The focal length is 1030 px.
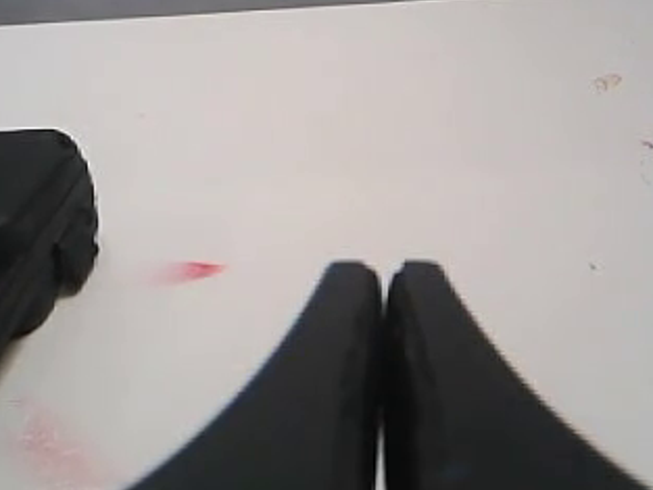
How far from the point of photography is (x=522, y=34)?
2.036ft

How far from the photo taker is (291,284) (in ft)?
1.501

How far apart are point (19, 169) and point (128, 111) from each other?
0.516ft

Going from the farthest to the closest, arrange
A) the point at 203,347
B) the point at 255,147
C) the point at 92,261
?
the point at 255,147
the point at 92,261
the point at 203,347

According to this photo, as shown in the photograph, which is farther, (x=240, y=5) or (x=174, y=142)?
(x=240, y=5)

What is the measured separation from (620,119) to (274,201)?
18.4cm

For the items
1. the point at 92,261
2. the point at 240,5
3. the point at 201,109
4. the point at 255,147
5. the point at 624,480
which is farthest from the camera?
the point at 240,5

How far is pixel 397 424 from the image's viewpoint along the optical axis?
10.2cm

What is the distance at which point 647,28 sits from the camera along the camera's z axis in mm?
604

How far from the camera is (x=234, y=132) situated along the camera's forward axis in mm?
569

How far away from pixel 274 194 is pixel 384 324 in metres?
0.416

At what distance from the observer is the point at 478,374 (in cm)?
9.1

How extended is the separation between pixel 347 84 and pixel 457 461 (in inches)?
20.92

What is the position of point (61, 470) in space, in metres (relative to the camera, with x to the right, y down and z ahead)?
(-0.095, 0.079, 0.391)

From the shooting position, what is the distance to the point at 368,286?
111 mm

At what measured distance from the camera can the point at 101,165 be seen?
560 mm

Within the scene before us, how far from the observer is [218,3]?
3.289ft

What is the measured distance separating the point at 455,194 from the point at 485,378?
408 mm

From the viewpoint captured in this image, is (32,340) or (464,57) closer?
(32,340)

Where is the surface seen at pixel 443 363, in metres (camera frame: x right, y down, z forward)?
(0.010, 0.010, 0.092)

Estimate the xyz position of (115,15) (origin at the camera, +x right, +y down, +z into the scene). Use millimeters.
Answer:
(-213, -230, 1025)

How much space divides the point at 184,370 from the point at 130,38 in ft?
1.098

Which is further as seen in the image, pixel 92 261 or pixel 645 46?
pixel 645 46
